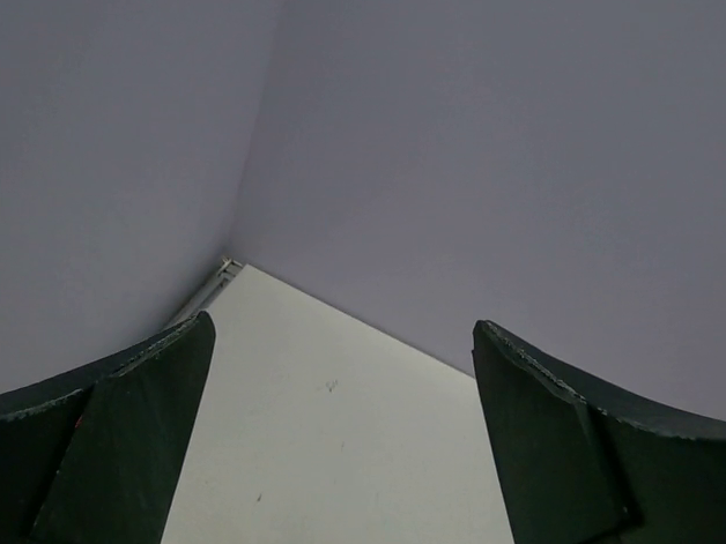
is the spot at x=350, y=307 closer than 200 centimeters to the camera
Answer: Yes
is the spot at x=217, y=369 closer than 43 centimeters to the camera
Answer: No
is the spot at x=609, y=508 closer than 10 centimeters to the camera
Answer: Yes
